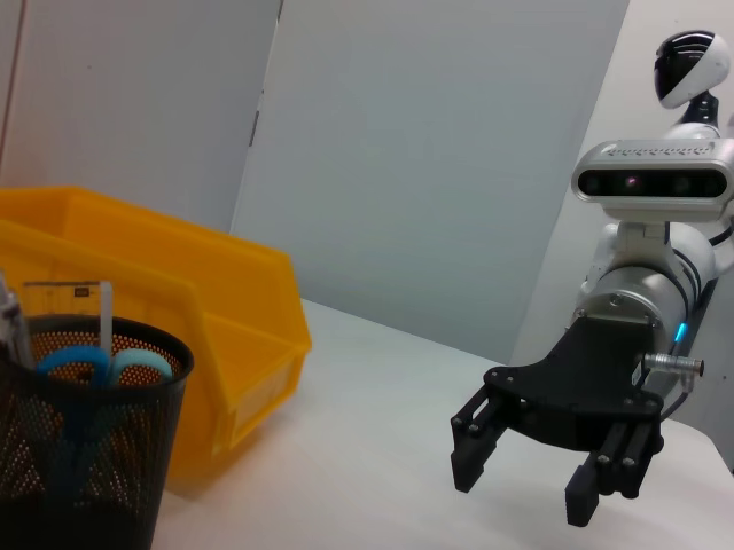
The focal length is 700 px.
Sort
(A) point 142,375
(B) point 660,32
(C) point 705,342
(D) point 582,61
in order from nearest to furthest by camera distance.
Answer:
(A) point 142,375
(D) point 582,61
(C) point 705,342
(B) point 660,32

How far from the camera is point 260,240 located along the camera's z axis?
2.928 feet

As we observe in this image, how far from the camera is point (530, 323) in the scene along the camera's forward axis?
2474mm

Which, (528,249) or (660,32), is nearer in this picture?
(528,249)

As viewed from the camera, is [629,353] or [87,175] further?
[87,175]

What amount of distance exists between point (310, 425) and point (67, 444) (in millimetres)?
258

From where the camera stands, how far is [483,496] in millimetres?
486

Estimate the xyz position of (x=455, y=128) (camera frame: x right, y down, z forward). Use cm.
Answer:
(11.4, -17.7, 82.9)

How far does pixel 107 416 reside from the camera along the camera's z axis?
281 mm

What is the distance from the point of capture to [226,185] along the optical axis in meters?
0.838

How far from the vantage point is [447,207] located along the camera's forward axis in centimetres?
85.2

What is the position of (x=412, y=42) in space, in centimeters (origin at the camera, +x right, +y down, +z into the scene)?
(6.2, -27.3, 81.4)

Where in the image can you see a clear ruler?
(71,303)

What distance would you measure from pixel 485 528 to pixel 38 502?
0.273 m

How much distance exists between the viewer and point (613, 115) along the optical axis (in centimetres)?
228.2

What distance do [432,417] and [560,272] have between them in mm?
1934

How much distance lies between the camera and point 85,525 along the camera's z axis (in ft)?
0.969

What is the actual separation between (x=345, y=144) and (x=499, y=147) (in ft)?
0.603
